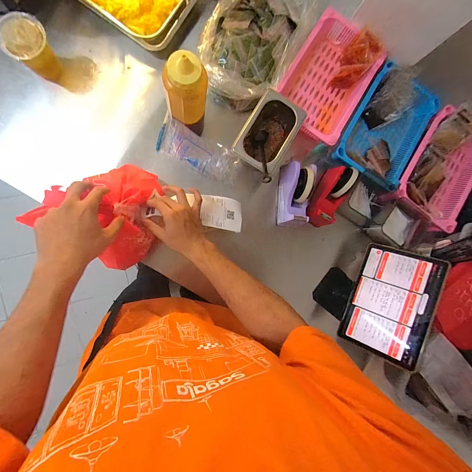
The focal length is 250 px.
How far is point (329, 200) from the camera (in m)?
0.616
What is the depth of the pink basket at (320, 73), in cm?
63.2
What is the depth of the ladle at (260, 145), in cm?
59.4
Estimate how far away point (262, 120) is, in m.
0.562
